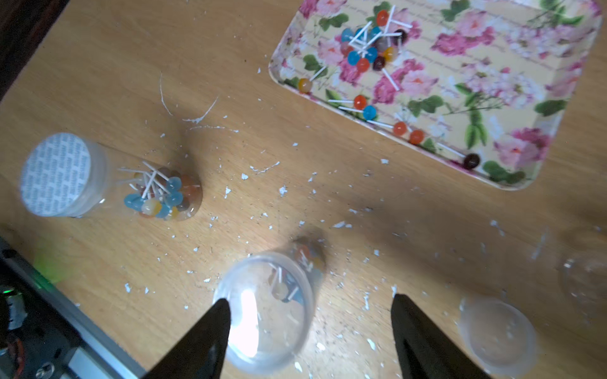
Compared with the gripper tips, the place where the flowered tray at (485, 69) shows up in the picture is higher.
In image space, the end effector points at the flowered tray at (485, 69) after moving up.
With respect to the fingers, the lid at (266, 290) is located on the left.
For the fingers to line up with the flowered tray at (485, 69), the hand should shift 19.0 cm to the right.
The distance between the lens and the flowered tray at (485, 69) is 22.9 cm.
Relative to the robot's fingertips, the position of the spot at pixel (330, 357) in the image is lower.
